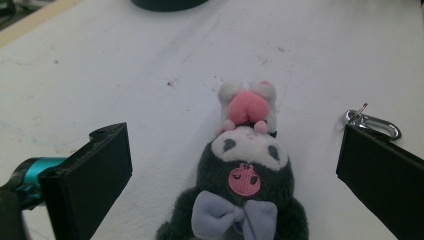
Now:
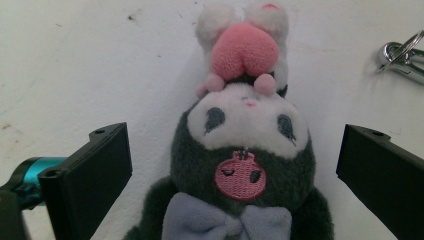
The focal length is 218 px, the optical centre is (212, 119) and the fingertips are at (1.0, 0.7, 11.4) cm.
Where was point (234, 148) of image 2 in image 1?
[241, 161]
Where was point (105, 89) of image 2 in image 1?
[147, 130]
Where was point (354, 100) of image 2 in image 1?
[327, 148]
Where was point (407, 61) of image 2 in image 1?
[363, 123]
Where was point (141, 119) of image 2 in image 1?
[172, 152]
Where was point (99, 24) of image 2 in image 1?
[147, 86]
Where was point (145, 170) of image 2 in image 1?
[172, 189]
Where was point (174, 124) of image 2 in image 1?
[196, 157]
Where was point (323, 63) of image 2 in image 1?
[304, 121]
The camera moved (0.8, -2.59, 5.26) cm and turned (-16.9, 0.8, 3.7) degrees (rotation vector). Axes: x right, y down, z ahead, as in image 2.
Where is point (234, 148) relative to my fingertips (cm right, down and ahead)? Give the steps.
Same point in image 1: (241, 161)
Lens distortion: small
Corrected for the turn = (241, 161) rotated by (16.9, -0.8, -3.7) degrees = (238, 94)
Shift in y = 94 - 148 = -54 px
Pixels from centre = 94 - 119 = -25 px
Depth = (focal length * move down - pixels from centre * move ahead) / shift = (218 * (-2.59) - (-25) * 5.26) / (-54) = (-564.62 - (-131.5)) / (-54) = -433.12 / (-54) = 8.0 cm
Right of the camera = (x - centre x) * depth / focal length = (234 - 212) * 8.0 / 218 = 0.8 cm
Down from the camera = (y - centre y) * depth / focal length = (148 - 119) * 8.0 / 218 = 1.1 cm
From the fingertips = (right, down, depth) - fingertips = (0.8, 1.1, 8.0) - (1.0, 0.7, 11.4) = (-0.2, 0.4, -3.4) cm
Between the fingers? maybe
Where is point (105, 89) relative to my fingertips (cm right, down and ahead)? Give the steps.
Same point in image 1: (147, 130)
Lens distortion: small
Corrected for the turn = (147, 130) rotated by (16.9, -0.8, -3.7) degrees = (141, 69)
Shift in x = 141 - 105 = 36 px
Pixels from centre = 141 - 212 = -71 px
Depth = (focal length * move right - pixels from centre * move ahead) / shift = (218 * 0.8 - (-71) * 5.26) / 36 = (174.4 - (-373.46)) / 36 = 547.86 / 36 = 15.2 cm
Right of the camera = (x - centre x) * depth / focal length = (105 - 212) * 15.2 / 218 = -7.5 cm
Down from the camera = (y - centre y) * depth / focal length = (89 - 119) * 15.2 / 218 = -2.1 cm
From the fingertips = (right, down, depth) - fingertips = (-7.5, -2.1, 15.2) - (1.0, 0.7, 11.4) = (-8.5, -2.8, 3.8) cm
Between the fingers? no
